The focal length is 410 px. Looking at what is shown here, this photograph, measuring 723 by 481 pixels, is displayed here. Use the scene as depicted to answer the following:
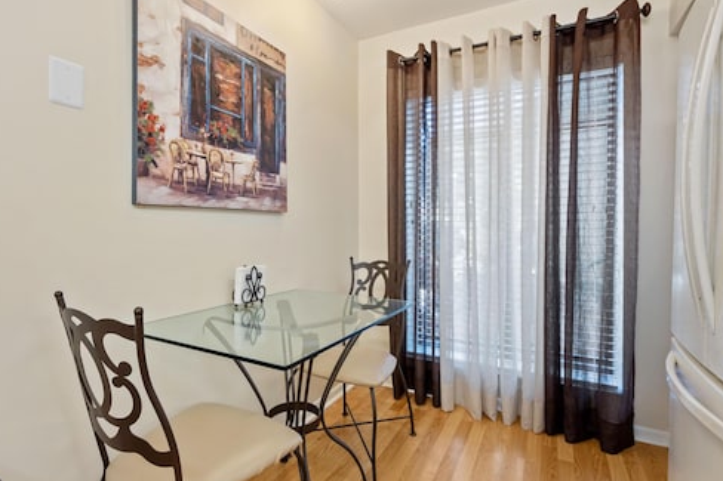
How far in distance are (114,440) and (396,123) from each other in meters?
2.30

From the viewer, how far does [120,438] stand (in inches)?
40.6

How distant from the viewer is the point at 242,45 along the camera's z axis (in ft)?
6.21

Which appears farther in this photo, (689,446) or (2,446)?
(689,446)

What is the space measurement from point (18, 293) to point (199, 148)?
0.82 metres

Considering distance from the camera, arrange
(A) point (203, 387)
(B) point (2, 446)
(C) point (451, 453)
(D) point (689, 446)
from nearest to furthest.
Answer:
(B) point (2, 446)
(D) point (689, 446)
(A) point (203, 387)
(C) point (451, 453)

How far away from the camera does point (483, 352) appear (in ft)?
8.30

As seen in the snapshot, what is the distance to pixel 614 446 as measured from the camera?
2182mm

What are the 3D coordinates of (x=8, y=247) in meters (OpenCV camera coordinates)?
(-0.98, 0.02, 1.10)

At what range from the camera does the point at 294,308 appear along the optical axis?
186cm

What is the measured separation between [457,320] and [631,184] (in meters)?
1.20

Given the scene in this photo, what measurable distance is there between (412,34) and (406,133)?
2.41ft

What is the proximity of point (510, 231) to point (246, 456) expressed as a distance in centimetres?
188

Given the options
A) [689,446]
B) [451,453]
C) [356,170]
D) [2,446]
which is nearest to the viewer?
[2,446]

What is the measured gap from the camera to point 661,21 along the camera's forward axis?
2.23 m

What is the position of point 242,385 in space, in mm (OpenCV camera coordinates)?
(-585, 708, 1969)

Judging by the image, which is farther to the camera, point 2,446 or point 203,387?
point 203,387

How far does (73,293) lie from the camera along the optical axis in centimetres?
126

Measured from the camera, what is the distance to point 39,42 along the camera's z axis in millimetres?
1158

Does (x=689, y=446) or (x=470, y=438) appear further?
(x=470, y=438)

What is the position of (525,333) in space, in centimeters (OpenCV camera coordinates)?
(94, 54, 240)

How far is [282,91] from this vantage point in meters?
2.18

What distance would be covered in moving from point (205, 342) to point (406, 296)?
1592 mm
